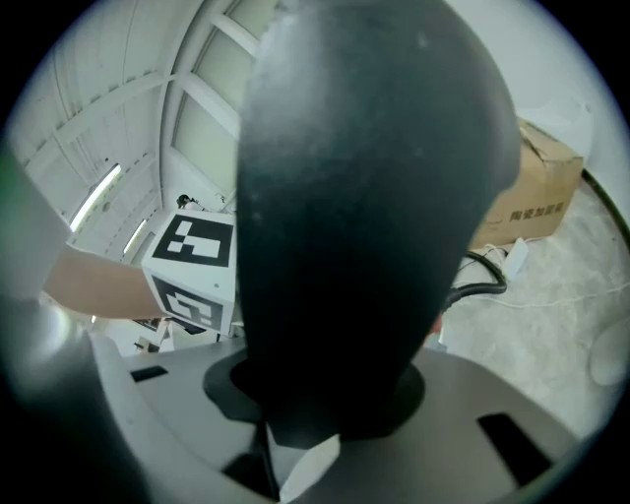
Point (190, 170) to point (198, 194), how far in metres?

0.54 m.

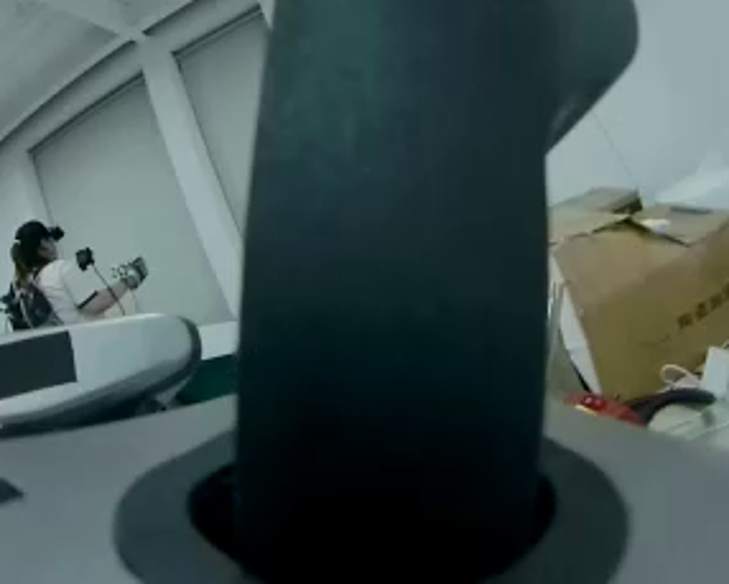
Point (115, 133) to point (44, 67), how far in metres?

0.79 m.

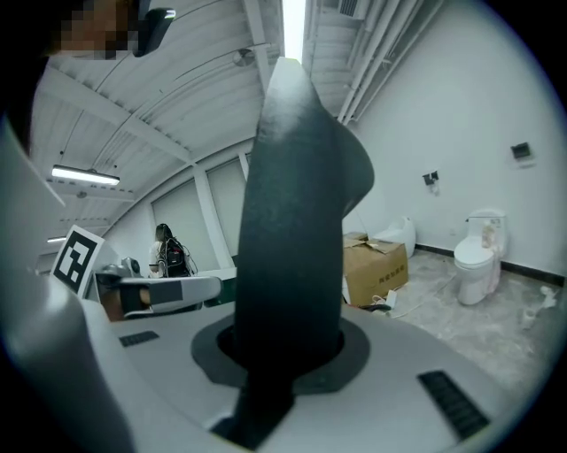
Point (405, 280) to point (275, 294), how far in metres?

1.77 m.

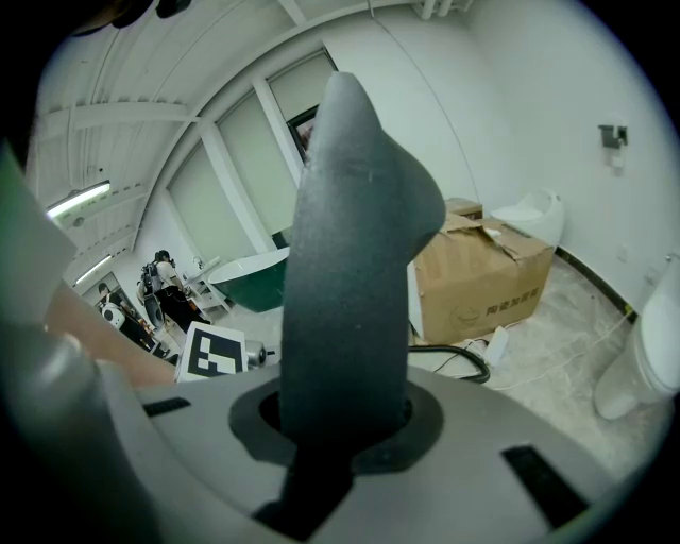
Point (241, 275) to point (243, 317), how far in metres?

0.74 m.

